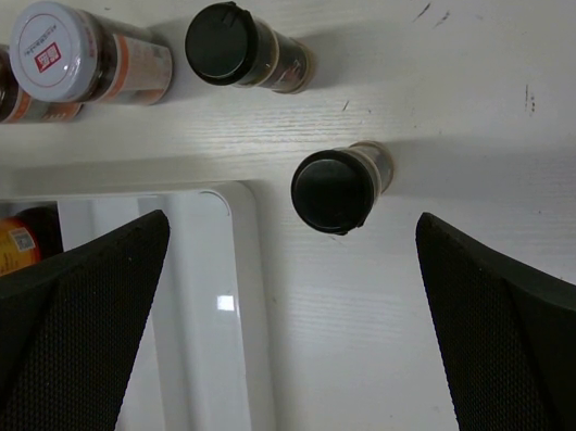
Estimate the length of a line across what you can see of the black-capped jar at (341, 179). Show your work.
Real span ~ 3.9 cm
Edge pixels: (335, 149), (353, 228)
Apparent span = sqrt((353 - 335)**2 + (228 - 149)**2) = 81 px
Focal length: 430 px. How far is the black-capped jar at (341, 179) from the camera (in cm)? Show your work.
Distance = focal length * real span / apparent span = 430 * 3.9 / 81 = 20.7 cm
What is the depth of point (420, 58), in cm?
28.2
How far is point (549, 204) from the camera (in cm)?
26.7
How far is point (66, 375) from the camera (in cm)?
8.8
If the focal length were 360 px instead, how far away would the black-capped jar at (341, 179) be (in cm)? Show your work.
Distance = focal length * real span / apparent span = 360 * 3.9 / 81 = 17.3 cm
